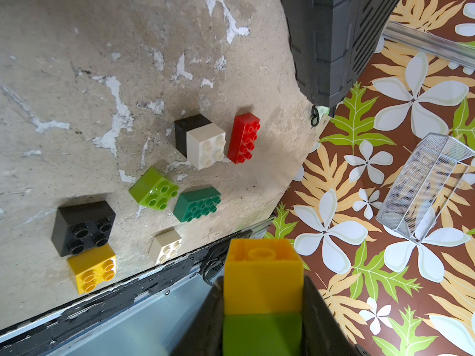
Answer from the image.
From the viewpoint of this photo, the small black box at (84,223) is 15.4 centimetres away.
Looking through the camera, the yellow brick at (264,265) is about 7.9 centimetres away.
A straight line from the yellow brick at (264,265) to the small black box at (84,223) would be 15.8 centimetres long.
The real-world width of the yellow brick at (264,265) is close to 3.1 centimetres.
